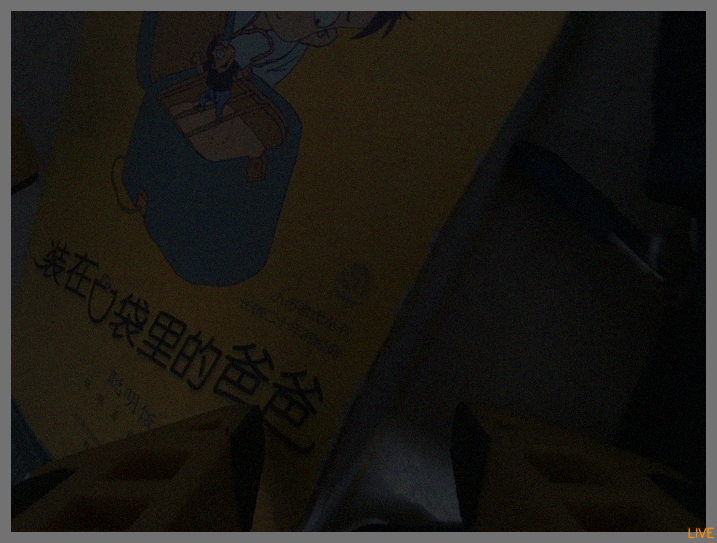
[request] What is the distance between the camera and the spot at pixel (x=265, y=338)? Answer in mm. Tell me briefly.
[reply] Around 101 mm.
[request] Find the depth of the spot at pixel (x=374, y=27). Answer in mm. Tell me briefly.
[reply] I'd estimate 90 mm.
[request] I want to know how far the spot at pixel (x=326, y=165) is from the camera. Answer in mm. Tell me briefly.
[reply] 95 mm.
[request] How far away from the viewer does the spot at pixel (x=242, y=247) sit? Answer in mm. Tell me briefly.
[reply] About 105 mm from the camera.
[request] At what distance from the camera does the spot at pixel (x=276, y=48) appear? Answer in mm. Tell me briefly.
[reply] It's roughly 102 mm from the lens.
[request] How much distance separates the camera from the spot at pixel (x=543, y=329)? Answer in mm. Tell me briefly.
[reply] Somewhere near 91 mm.
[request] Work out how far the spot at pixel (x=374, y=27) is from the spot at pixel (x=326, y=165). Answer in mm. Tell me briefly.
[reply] Close to 31 mm.
